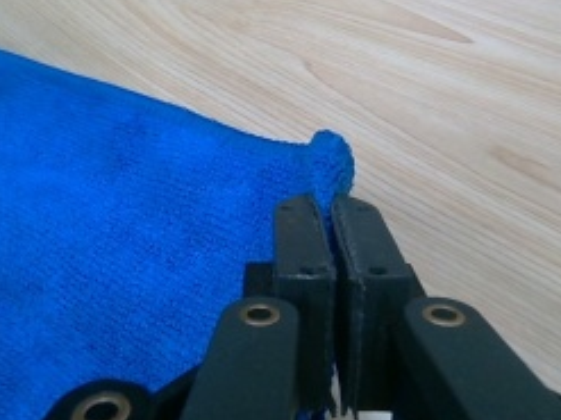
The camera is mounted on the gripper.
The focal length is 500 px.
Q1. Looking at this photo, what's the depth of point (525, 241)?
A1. 0.166 m

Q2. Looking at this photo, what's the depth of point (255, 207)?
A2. 0.168 m

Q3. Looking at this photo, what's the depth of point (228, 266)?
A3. 0.161 m

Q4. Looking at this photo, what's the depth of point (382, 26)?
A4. 0.234 m

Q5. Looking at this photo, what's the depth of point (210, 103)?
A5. 0.219 m

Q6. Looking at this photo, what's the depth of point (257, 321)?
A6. 0.073 m

